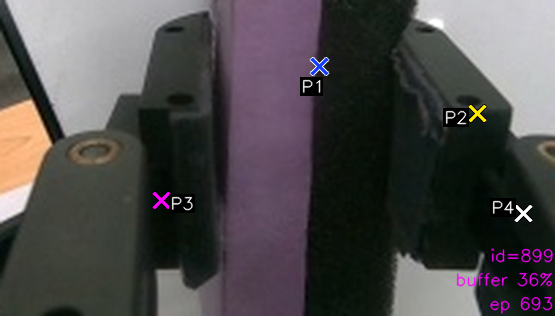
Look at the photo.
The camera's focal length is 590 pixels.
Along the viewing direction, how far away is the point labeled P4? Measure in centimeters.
7.2 centimetres
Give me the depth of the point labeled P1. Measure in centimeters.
9.3 centimetres
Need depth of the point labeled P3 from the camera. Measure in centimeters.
8.3 centimetres
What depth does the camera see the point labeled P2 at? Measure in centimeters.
7.7 centimetres
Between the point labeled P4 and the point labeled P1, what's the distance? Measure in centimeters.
3.8 centimetres
